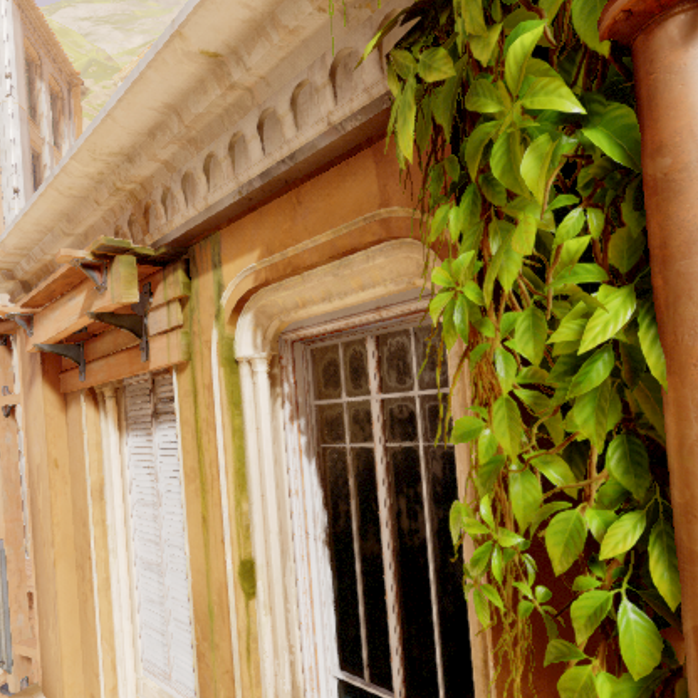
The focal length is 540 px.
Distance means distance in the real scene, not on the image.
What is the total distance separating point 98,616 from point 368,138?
453 cm

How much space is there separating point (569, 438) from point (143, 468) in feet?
13.2

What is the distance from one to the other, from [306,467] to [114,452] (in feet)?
7.66

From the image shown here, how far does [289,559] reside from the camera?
3.06m

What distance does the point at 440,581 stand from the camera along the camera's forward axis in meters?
2.62

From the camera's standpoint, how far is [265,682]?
2.95m

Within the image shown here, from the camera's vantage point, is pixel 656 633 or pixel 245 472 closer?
pixel 656 633

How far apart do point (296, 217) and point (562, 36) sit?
1594mm

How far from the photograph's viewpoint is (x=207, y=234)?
3.24m

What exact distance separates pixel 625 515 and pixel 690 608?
7.7 inches

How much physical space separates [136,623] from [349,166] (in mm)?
4256

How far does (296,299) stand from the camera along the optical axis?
9.60 feet

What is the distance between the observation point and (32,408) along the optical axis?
5.02m

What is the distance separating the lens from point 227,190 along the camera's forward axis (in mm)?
2867

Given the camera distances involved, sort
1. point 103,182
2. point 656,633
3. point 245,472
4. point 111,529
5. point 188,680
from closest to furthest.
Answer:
point 656,633 → point 245,472 → point 103,182 → point 188,680 → point 111,529

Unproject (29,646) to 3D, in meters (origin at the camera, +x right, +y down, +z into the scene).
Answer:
(-3.52, 3.28, 5.21)

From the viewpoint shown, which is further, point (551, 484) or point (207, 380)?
point (207, 380)

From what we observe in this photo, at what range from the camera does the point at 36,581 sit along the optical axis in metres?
5.01

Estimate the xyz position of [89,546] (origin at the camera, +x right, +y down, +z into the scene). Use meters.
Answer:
(-2.41, 1.83, 4.56)

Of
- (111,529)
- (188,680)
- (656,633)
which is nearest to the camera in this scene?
(656,633)

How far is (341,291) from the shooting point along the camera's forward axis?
2726mm

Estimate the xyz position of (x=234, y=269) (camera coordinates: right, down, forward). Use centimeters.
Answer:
(-67, -45, 308)

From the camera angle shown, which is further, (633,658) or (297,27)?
(297,27)
